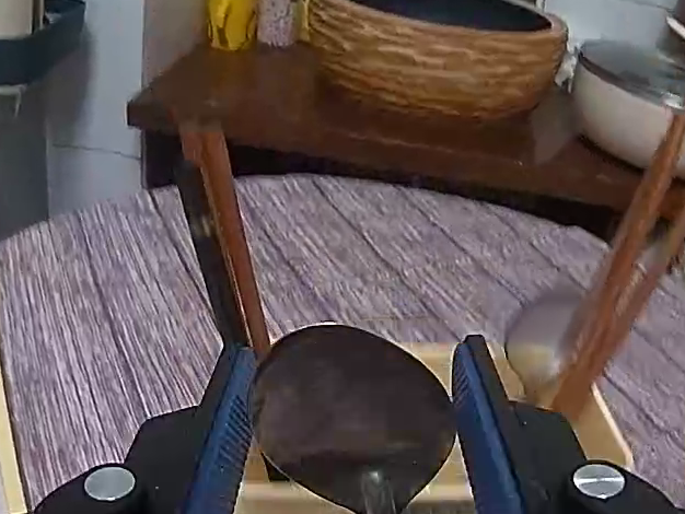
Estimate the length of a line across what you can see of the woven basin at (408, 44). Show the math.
Physical size ≈ 34.2 cm
Edge pixels: (309, 26), (555, 73)
Apparent size = √((555 - 309)² + (73 - 26)²) = 250 px
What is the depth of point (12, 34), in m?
0.674
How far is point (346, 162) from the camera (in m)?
0.854
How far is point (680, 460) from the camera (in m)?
0.404
